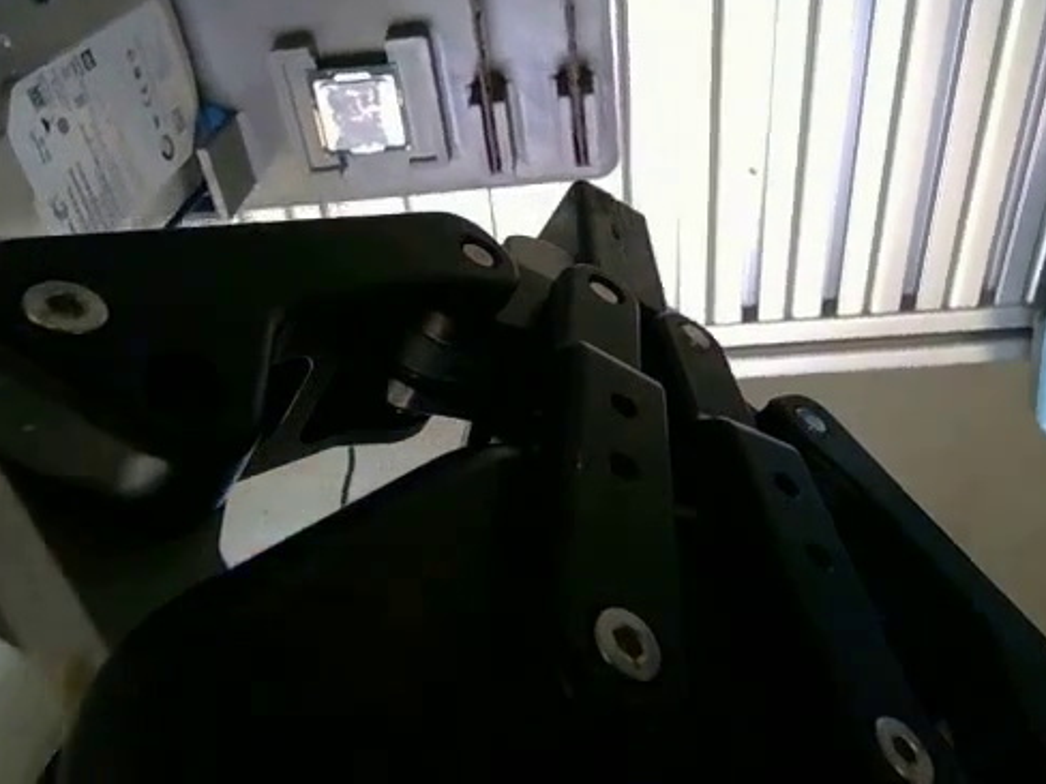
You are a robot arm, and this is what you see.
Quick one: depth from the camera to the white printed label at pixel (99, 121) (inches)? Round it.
About 11 in
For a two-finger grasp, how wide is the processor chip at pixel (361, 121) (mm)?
About 36 mm
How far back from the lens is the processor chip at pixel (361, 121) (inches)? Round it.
About 14 in
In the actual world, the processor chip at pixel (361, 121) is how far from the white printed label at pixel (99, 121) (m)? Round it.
About 0.10 m
